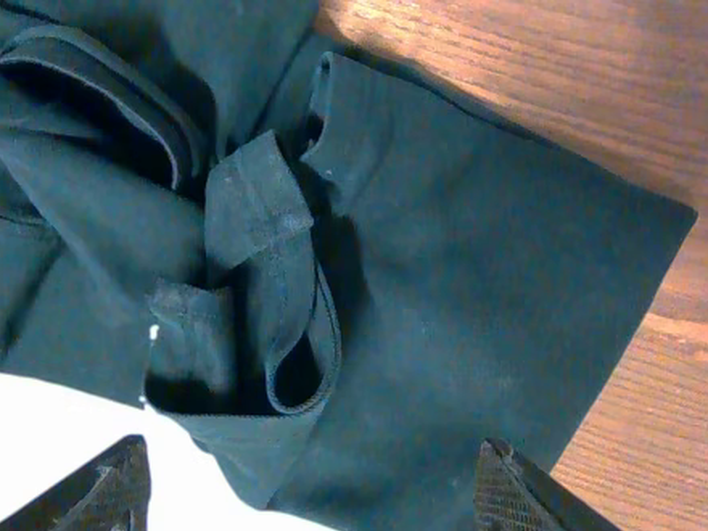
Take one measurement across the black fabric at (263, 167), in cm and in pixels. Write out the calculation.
Actual size: about 17.4 cm
Endpoints: (146, 400), (328, 39)
Size in pixels = sqrt((328 - 146)^2 + (400 - 39)^2) = 404 px
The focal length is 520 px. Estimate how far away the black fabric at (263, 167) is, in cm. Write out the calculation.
Distance = focal length * actual size / size in pixels = 520 * 17.4 / 404 = 22.4 cm
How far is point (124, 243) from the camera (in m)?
0.208
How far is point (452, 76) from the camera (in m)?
0.245
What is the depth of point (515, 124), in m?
0.241
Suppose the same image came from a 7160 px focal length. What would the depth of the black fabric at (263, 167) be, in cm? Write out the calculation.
Distance = focal length * actual size / size in pixels = 7160 * 17.4 / 404 = 308.4 cm
